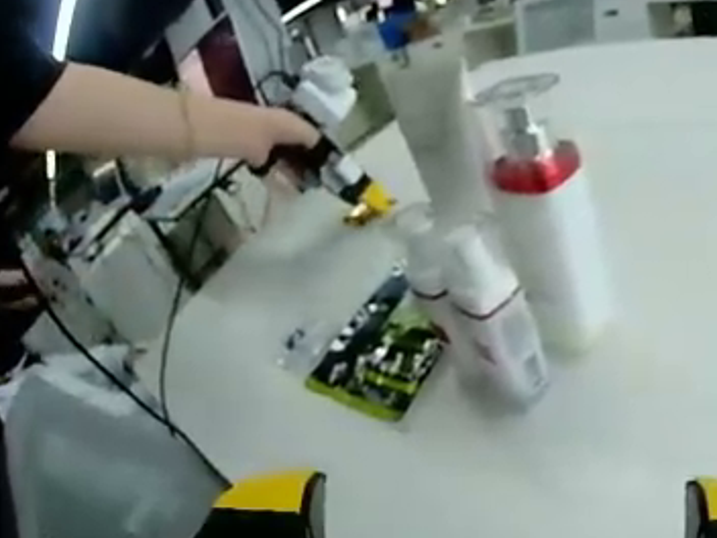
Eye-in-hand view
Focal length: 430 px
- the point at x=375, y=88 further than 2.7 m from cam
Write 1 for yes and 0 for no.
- 1
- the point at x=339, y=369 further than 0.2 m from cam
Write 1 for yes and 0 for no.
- 1
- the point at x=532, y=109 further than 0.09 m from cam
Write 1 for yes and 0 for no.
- 1
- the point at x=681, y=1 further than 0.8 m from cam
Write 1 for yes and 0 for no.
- 1
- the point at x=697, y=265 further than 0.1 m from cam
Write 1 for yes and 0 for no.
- 1
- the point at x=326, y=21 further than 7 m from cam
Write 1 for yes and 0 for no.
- 0
